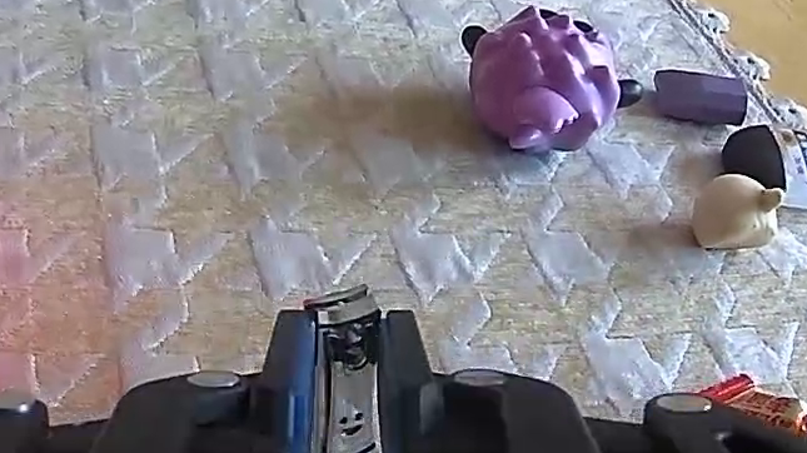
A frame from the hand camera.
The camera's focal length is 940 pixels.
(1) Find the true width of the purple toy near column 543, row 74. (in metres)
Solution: Something like 0.051 m.
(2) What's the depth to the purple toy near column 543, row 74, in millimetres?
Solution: About 301 mm from the camera.
